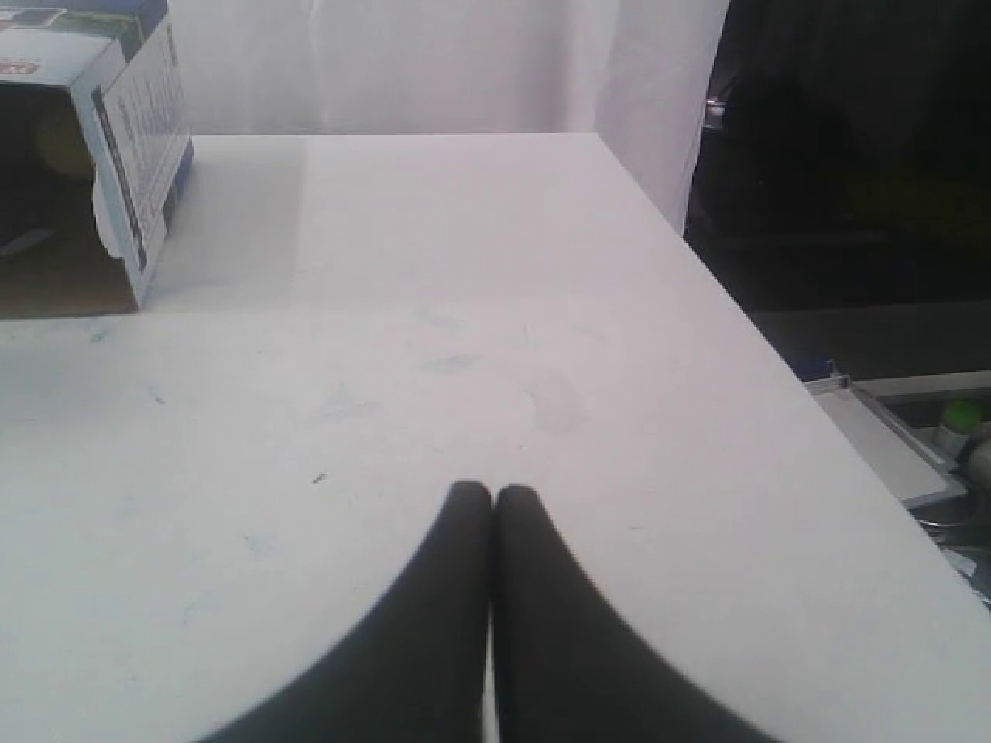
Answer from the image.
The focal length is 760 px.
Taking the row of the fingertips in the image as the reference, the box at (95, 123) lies above it.
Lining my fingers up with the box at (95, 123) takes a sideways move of 20.6 cm left.
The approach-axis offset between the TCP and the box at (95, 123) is 32.1 cm.
